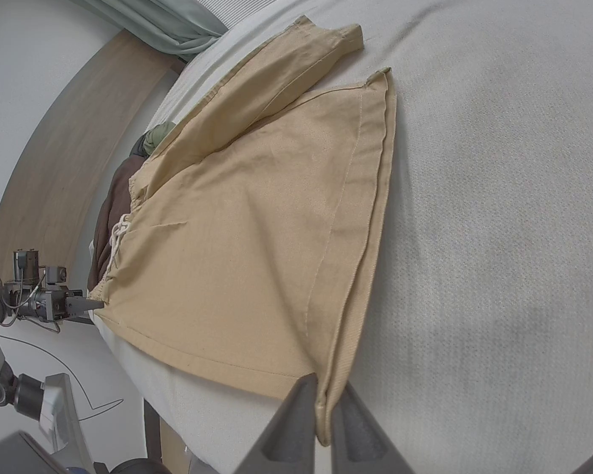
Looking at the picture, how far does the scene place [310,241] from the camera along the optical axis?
136 mm

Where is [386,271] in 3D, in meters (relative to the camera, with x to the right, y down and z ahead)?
(0.048, 0.018, 0.109)

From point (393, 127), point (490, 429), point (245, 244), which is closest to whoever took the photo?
point (490, 429)

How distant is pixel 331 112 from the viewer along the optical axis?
6.92 inches

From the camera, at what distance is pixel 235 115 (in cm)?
23.8

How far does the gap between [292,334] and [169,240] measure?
0.217 meters

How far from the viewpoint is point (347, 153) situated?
5.69 inches

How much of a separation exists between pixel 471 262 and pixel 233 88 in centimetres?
27.3

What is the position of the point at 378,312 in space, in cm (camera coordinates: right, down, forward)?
(4.2, 3.9, 10.4)

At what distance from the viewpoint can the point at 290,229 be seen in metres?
0.150

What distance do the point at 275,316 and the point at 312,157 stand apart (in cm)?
12.0

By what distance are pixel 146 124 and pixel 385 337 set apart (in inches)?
52.69

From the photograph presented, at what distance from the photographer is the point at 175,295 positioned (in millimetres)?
216

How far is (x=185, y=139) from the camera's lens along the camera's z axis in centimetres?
26.8

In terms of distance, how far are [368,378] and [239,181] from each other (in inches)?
7.75

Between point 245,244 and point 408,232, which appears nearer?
point 408,232

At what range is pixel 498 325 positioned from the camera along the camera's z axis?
0.068 meters

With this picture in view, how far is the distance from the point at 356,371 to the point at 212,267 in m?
0.150

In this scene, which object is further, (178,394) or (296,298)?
(178,394)

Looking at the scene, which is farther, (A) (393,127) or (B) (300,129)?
(B) (300,129)

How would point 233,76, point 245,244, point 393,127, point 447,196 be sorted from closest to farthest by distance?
point 447,196 < point 393,127 < point 245,244 < point 233,76

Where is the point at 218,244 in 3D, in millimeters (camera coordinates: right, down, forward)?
(-72, 6, 199)

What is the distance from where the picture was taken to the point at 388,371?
0.090 meters
